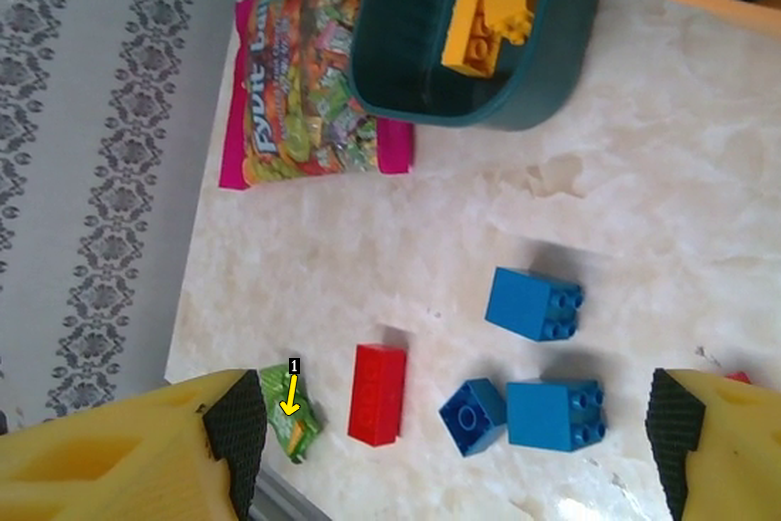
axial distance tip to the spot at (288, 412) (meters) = 0.260
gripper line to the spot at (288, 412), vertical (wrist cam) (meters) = down: 0.291
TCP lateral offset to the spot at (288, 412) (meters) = left: 0.135
